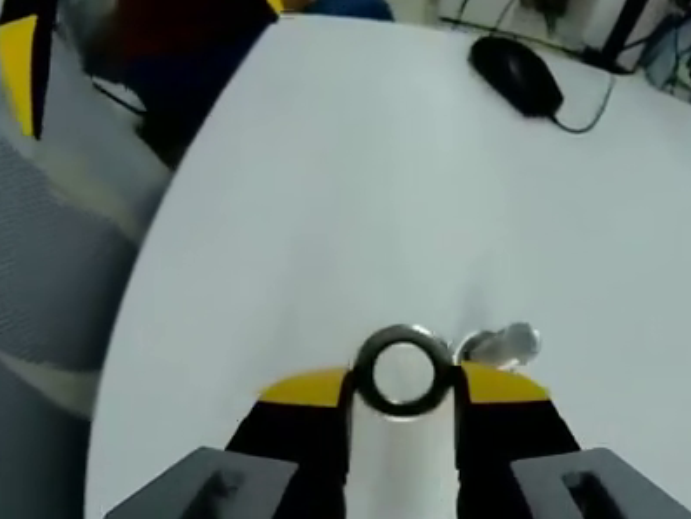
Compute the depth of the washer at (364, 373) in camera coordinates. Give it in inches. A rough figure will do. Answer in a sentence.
The washer at (364, 373) lies at roughly 5 in from the camera.

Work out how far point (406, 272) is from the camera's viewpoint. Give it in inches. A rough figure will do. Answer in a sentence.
Looking through the camera, point (406, 272) is about 9 in away.

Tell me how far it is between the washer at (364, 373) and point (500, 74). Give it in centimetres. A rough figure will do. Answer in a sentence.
The 3D distance between the washer at (364, 373) and point (500, 74) comes to 29 cm.

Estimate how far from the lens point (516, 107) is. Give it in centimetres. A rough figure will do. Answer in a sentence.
From where the picture was taken, point (516, 107) is about 29 cm away.

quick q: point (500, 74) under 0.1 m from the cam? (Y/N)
N

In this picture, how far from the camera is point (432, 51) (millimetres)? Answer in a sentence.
From the lens, point (432, 51) is about 325 mm away.

